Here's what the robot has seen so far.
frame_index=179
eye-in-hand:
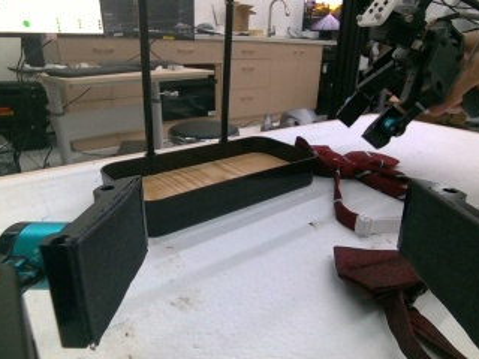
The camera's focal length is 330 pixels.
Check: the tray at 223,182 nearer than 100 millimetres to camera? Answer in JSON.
{"estimate": false}
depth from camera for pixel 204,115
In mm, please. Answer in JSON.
{"estimate_mm": 3138}
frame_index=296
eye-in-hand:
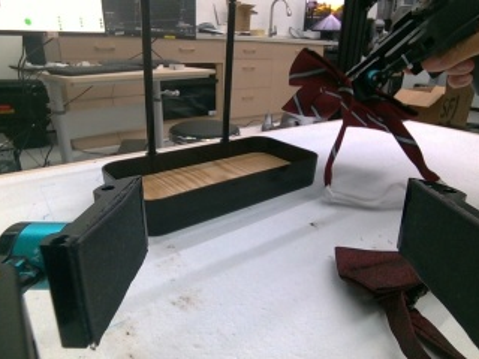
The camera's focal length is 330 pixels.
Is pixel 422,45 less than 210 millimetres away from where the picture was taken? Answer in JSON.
{"estimate": false}
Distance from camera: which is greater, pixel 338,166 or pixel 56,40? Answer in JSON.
{"estimate": "pixel 56,40"}
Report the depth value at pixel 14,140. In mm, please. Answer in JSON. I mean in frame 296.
{"estimate_mm": 2387}
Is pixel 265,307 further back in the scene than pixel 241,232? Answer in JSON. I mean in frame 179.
{"estimate": false}
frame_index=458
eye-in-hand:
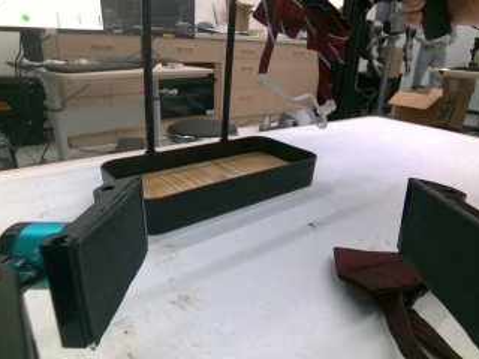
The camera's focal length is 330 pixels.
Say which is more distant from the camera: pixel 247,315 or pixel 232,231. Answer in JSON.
{"estimate": "pixel 232,231"}
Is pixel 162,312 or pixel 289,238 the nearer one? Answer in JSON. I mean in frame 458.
{"estimate": "pixel 162,312"}
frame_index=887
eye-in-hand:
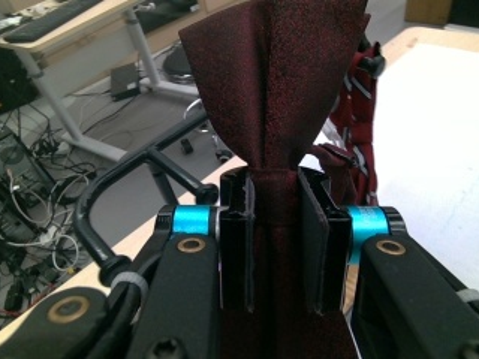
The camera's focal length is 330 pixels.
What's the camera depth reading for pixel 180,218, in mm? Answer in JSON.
{"estimate_mm": 85}
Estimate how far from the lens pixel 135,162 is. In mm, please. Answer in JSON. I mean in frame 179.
{"estimate_mm": 314}
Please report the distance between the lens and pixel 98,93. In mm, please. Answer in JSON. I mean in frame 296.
{"estimate_mm": 2294}
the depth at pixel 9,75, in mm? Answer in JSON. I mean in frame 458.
{"estimate_mm": 2490}
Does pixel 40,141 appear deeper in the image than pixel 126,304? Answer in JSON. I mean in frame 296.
{"estimate": true}
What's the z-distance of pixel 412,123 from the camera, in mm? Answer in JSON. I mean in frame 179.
{"estimate_mm": 631}
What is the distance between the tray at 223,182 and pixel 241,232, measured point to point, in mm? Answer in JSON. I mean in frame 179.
{"estimate_mm": 42}
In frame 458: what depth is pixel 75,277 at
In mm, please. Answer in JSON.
{"estimate_mm": 62}
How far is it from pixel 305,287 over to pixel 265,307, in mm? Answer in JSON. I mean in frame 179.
{"estimate_mm": 30}
